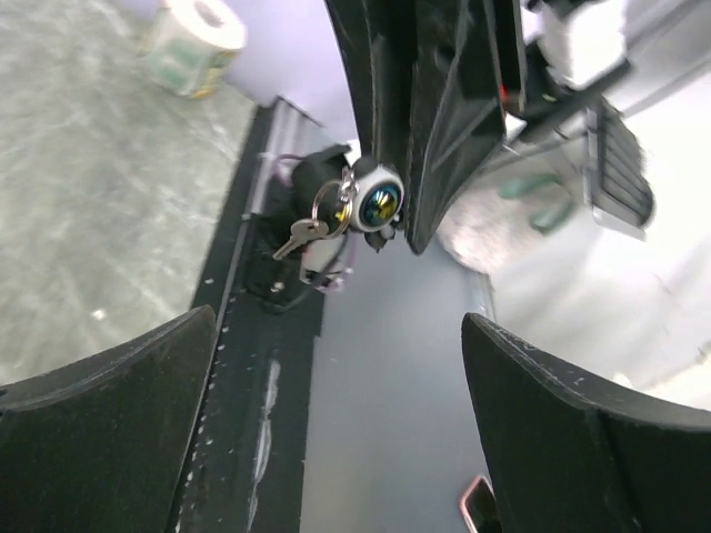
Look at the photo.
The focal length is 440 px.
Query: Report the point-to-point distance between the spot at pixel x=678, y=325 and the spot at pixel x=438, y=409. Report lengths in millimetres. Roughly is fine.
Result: 1221 mm
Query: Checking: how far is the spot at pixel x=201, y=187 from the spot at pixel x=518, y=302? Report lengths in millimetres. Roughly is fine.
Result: 1106 mm
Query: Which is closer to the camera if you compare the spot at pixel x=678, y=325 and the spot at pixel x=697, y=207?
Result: the spot at pixel x=697, y=207
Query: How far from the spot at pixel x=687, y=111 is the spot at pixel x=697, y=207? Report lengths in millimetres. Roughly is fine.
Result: 311 mm
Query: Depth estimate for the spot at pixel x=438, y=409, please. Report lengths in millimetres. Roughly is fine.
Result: 636 mm
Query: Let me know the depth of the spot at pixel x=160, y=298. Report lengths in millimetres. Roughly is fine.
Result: 421 mm
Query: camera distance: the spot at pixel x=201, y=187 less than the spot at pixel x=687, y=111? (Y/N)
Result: Y
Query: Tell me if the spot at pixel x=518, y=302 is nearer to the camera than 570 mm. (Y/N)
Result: N
